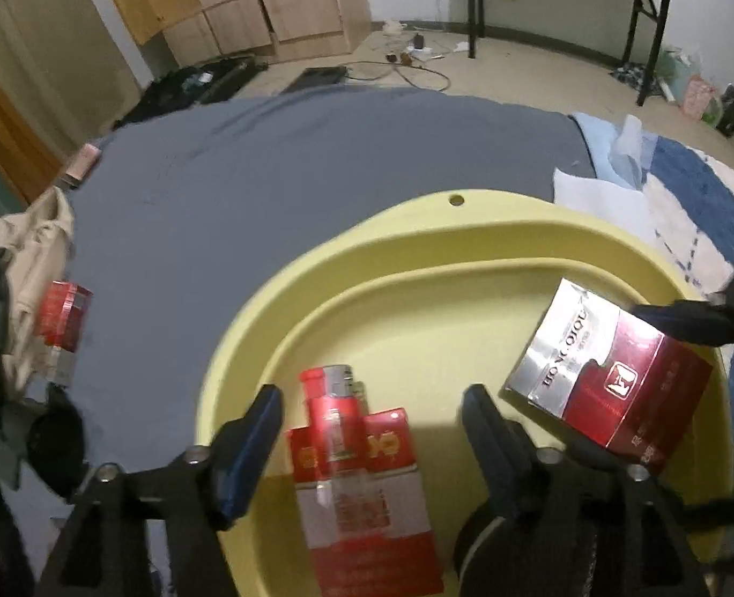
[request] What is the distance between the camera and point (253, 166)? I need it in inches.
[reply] It's about 8 in away.
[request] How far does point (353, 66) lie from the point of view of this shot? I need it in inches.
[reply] Maybe 45 in.
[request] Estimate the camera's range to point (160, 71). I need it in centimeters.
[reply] Maybe 132 cm.
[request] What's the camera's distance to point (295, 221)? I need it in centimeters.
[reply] 18 cm or so.
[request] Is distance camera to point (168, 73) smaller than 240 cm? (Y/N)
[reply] Y
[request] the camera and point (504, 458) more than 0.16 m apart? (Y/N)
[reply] N
